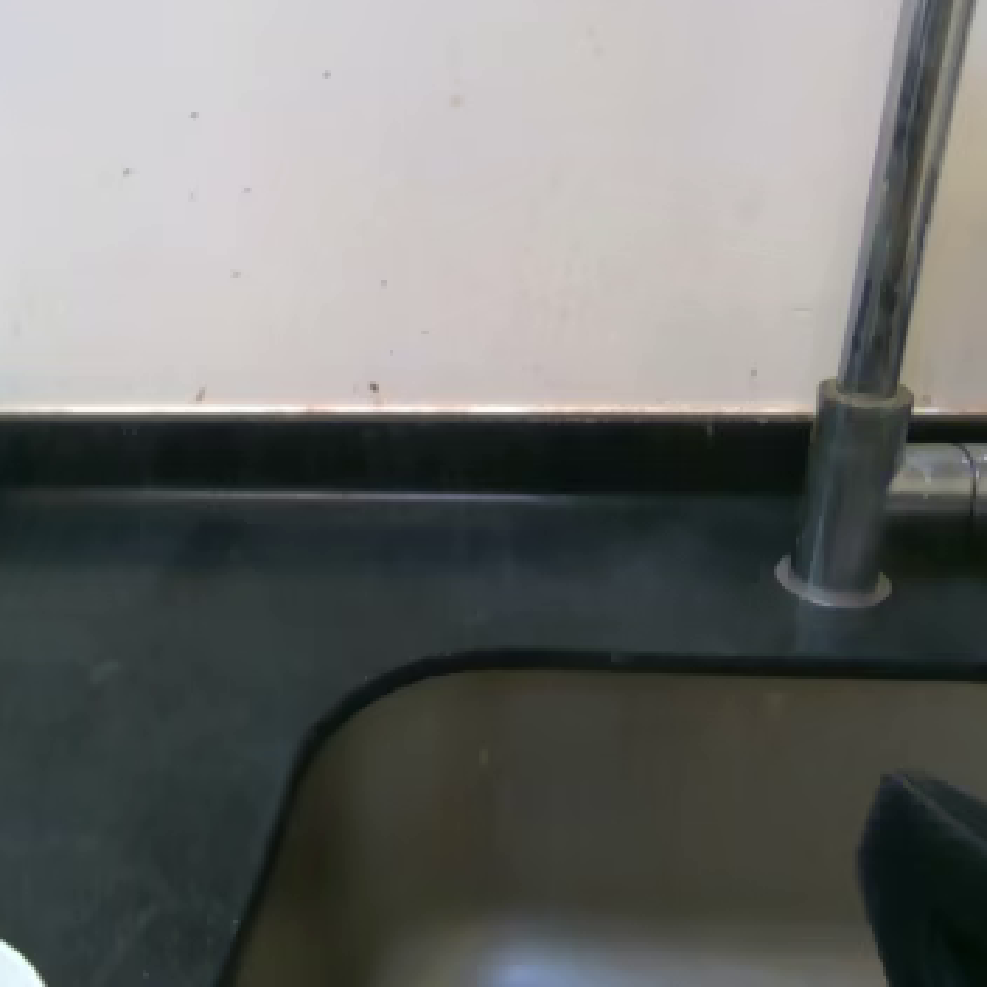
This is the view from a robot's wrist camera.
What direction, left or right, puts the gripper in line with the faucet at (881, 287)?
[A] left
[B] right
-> B
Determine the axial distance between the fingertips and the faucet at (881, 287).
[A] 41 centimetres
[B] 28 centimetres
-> B
